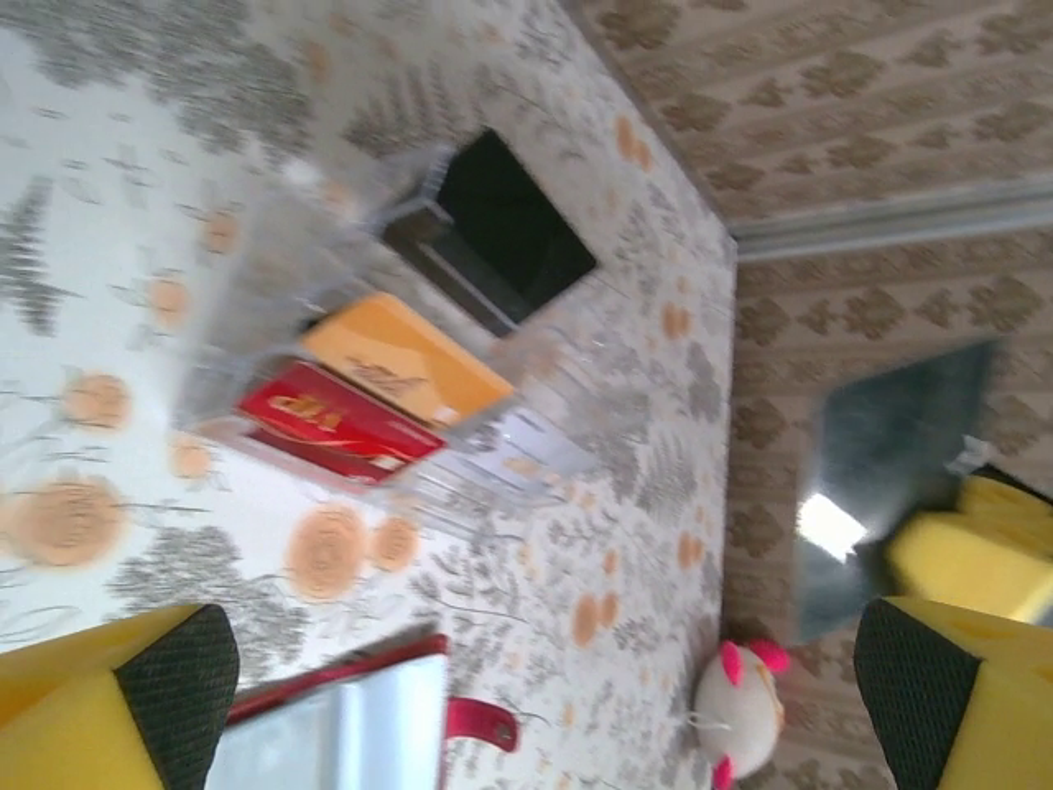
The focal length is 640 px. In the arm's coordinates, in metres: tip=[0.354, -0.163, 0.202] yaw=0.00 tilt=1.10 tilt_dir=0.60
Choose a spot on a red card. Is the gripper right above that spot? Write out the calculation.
Red card: pixel (313, 415)
Spot straight below the gripper: (21, 541)
Error right in the image ≈ 0.080 m
Error up in the image ≈ 0.039 m
Image right, in the arm's axes = (cos(yaw), sin(yaw)) = (cos(0.00), sin(0.00)) = (1.000, 0.000)
Image up, in the arm's axes = (-sin(yaw), cos(yaw)) = (0.000, 1.000)
Move = error right × image right + error up × image up = 0.080 × (1.000, 0.000) + 0.039 × (0.000, 1.000) = (0.080, 0.039) m
Goal = tip + move = (0.354, -0.163) + (0.080, 0.039) = (0.434, -0.124) m
Length of the move = √(0.080² + 0.039²) = 0.089 m
Lined up (within 0.02 m)? 0.089 ≥ 0.02, so no
